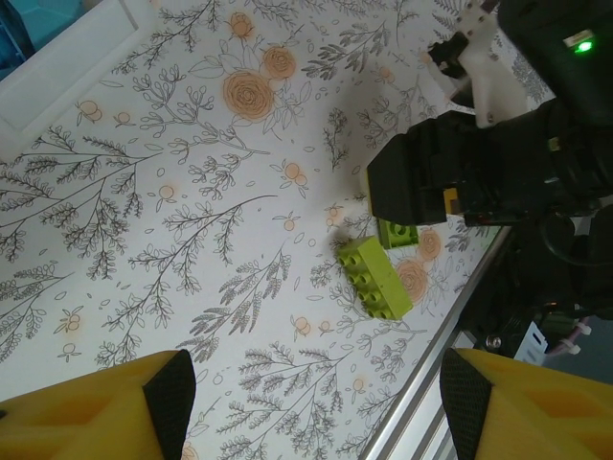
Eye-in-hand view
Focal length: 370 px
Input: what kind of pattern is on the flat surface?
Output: leafy sprigs and orange flowers
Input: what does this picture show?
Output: a black robotic gripper reaches over two green toy bricks on a white floral surface, with yellow and black fingers at the bottom and part of a white tray in the top left corner.
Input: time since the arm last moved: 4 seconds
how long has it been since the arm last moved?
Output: it's been 4 seconds since the arm last moved.
Input: What is the depth separation between pixel [557, 52] and the green lego seen at [375, 277], the farther of the two in centimetres? Answer in JSON.
Output: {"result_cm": 13.9}
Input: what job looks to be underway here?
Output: it looks like a robot is picking up toy bricks.
